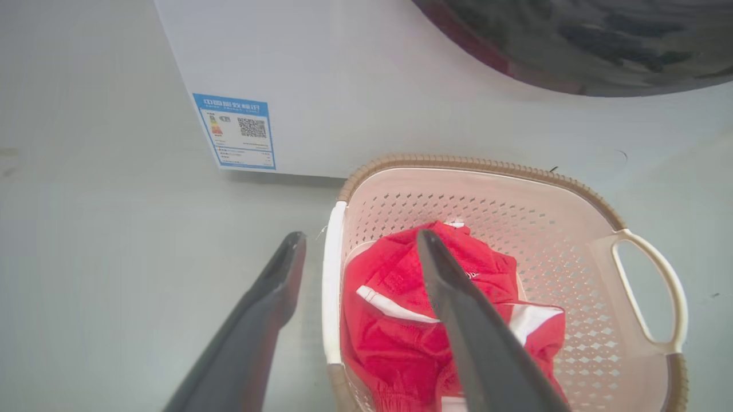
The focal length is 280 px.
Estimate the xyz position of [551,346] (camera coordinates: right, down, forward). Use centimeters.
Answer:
(16.9, 11.6, 25.5)

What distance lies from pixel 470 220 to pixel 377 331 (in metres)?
0.188

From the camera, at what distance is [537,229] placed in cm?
36.9

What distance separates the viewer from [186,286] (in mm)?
325

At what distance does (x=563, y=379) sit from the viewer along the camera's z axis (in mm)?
312

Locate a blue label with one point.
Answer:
(237, 131)

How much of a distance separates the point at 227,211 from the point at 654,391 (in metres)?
0.490

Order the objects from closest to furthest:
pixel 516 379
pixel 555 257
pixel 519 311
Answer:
pixel 516 379
pixel 519 311
pixel 555 257

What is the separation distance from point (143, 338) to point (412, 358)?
28.4 centimetres

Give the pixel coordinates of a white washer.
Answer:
(401, 102)

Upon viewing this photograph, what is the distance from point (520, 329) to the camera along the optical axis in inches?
9.75

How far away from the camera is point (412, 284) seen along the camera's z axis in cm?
32.0

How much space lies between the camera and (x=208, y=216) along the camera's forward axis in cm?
36.9

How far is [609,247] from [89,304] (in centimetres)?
57.1

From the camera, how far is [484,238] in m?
0.400

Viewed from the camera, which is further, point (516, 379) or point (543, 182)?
point (543, 182)

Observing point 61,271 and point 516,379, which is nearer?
point 516,379

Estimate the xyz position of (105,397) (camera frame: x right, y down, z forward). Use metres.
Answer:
(-0.258, 0.175, 0.263)

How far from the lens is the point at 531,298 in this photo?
15.35 inches
